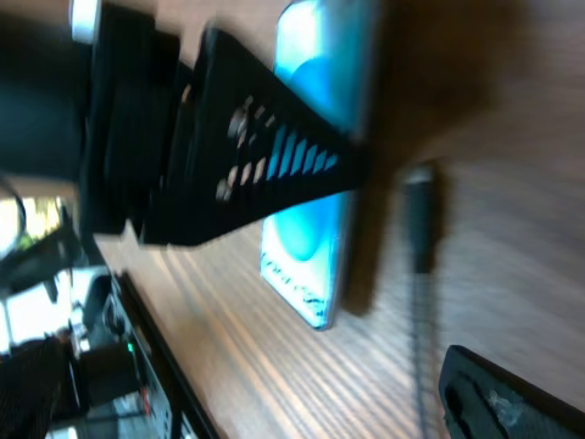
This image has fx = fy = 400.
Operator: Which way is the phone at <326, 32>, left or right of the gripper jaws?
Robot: Right, judging by the image.
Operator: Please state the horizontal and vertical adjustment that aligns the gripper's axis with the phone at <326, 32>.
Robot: Move 1.2 inches to the right and 2.9 inches up.
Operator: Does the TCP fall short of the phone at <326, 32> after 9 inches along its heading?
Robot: no
